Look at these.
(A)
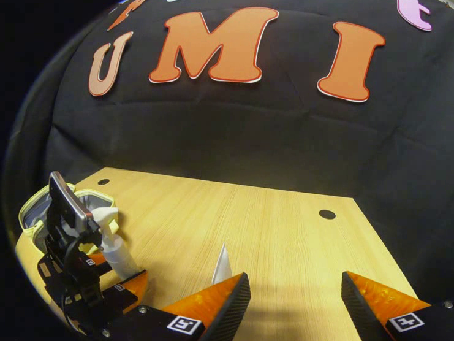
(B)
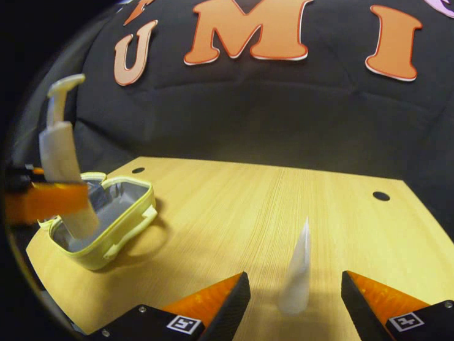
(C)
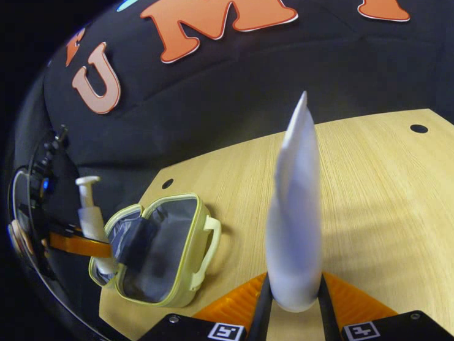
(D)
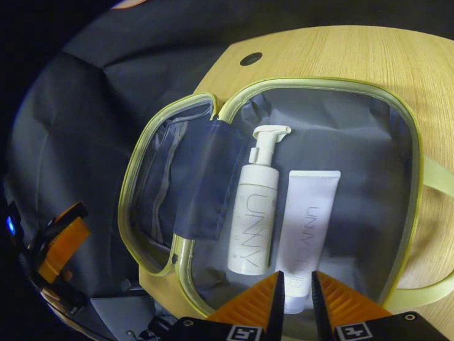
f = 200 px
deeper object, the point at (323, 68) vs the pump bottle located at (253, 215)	point at (323, 68)
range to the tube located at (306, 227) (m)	0.176
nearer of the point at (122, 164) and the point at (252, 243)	point at (252, 243)
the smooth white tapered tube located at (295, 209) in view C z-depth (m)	0.099
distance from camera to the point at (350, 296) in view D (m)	0.074
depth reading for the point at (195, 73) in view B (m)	0.546
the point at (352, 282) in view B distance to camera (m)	0.093
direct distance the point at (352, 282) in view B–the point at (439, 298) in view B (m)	0.270
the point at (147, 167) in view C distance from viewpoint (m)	0.813
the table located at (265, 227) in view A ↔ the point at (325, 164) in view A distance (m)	0.317
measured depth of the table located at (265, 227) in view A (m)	0.465
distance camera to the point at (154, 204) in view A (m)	0.568
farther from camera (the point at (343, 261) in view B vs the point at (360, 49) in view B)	point at (360, 49) in view B
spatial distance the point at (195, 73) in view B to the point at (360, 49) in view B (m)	0.475
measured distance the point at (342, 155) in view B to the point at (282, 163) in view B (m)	0.198
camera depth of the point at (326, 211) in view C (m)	0.318
